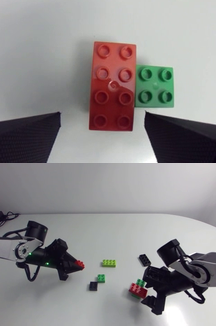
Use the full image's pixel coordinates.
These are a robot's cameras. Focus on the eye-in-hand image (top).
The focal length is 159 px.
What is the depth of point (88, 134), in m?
0.140
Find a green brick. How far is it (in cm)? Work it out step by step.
Pixel: (156, 86)
Edges: (154, 66), (154, 107)
Span in pixels = 107 - 66 = 41 px
Physical span ≈ 3.1 cm
Depth = focal length · physical span / span in pixels = 159 · 3.1 / 41 = 12.0 cm
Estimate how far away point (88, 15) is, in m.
0.166
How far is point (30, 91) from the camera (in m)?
0.146
